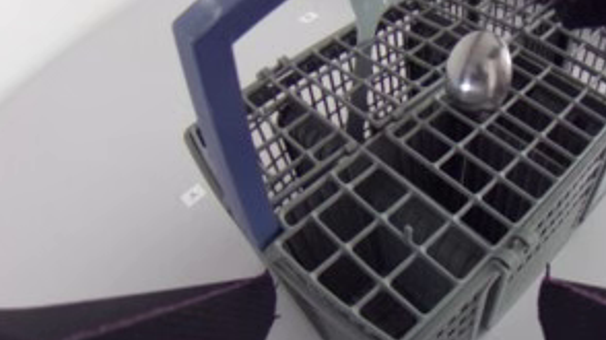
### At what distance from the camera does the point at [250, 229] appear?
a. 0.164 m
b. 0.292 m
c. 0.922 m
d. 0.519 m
a.

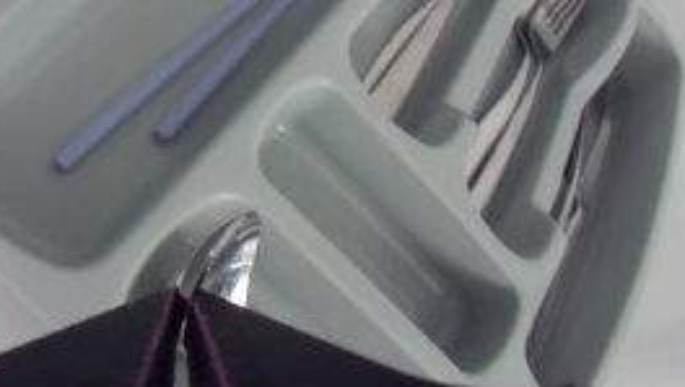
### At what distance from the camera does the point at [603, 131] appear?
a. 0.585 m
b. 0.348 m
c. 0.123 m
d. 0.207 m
b.

